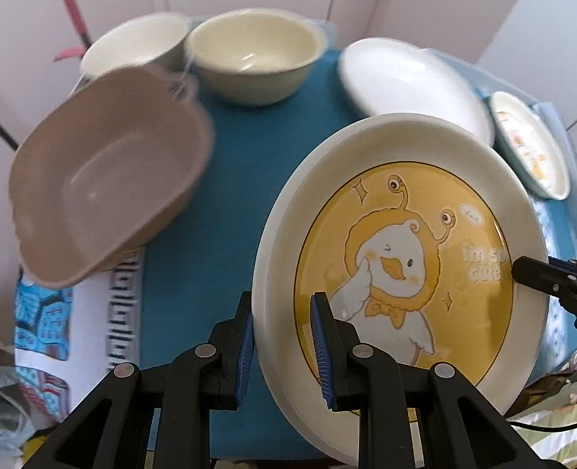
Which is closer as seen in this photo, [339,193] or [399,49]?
[339,193]

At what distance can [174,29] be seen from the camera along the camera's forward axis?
0.695ft

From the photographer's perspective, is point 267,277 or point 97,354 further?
point 97,354

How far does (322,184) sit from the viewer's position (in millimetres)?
129

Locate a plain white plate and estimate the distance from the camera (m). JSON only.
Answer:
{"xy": [412, 79], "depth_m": 0.268}

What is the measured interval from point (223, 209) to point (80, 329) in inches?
5.86

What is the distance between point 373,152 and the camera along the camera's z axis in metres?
0.135

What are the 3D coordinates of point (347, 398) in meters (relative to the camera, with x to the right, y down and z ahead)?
(0.016, 0.045, 0.063)

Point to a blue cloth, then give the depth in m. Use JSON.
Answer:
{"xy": [267, 146], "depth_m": 0.224}

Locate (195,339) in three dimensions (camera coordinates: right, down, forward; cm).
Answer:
(-6.2, 7.0, 16.4)

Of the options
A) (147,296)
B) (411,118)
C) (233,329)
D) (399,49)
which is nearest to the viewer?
(233,329)

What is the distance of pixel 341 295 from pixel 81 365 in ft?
0.631

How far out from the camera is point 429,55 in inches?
10.11

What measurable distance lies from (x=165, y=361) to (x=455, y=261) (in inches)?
7.84

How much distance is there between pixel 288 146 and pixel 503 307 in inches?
8.31

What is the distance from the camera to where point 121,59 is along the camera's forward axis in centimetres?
21.1

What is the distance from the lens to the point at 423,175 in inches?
5.77

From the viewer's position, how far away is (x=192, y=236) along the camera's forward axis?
0.188 metres

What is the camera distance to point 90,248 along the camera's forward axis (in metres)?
0.170

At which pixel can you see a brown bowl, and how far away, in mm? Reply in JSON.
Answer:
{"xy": [108, 177], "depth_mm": 189}
